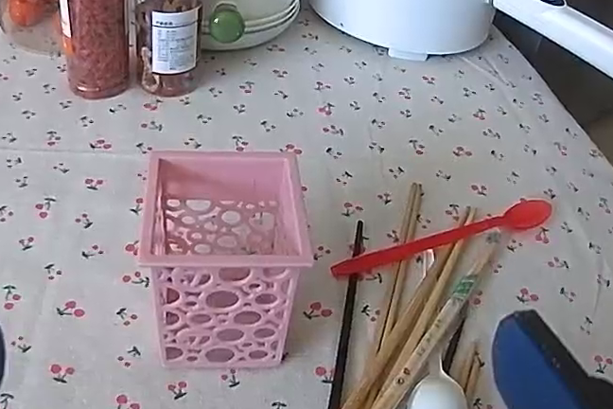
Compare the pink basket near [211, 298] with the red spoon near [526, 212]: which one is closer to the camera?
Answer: pink basket
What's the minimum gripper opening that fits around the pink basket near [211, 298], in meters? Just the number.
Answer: 0.076
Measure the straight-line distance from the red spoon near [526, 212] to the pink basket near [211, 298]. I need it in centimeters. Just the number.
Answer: 26.9
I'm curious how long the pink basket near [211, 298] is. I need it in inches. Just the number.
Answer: 4.6
